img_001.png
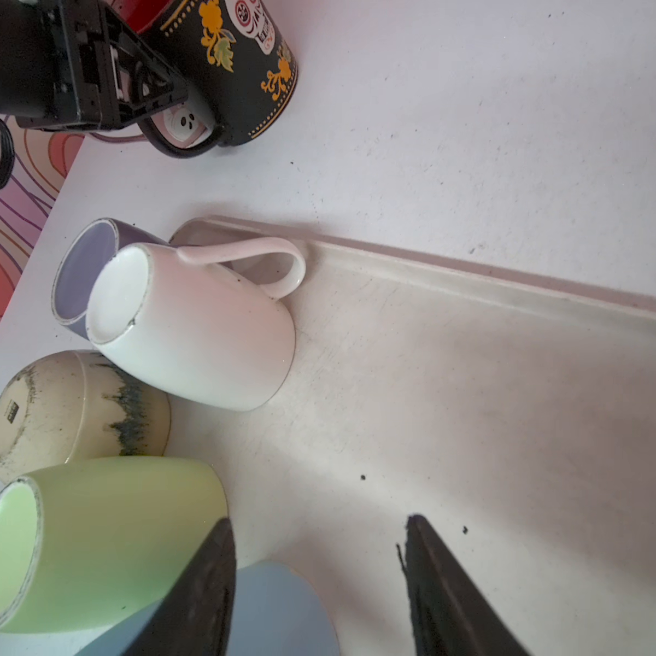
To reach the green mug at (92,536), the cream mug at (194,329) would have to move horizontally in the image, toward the left.
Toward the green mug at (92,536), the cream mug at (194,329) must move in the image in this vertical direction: down.
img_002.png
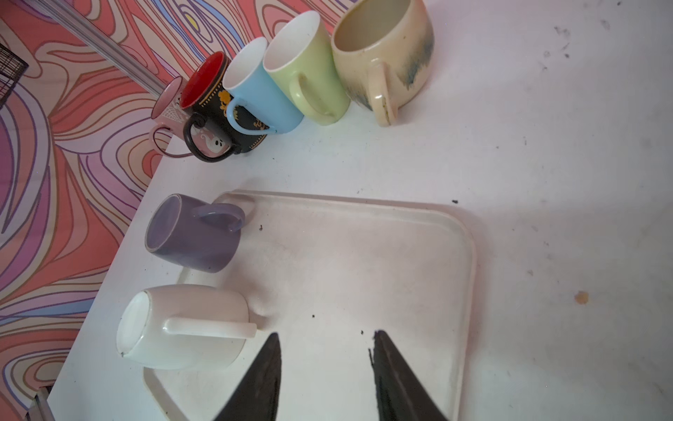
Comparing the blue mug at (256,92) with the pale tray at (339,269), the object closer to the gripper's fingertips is the pale tray.
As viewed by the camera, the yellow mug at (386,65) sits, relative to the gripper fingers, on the right.
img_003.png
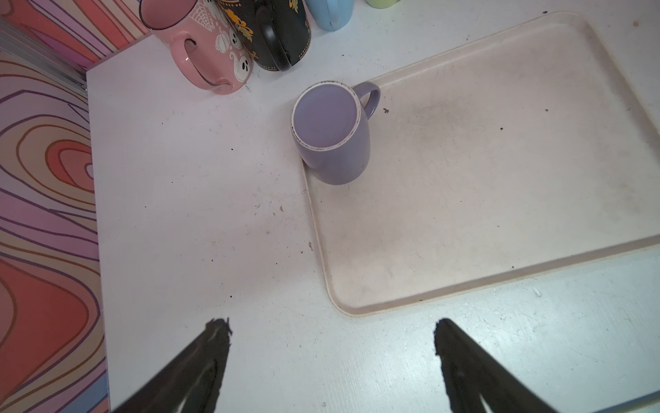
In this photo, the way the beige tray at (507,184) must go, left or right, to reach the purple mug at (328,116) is left.
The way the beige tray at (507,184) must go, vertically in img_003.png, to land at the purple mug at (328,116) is up.
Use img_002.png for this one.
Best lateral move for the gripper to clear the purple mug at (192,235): right.
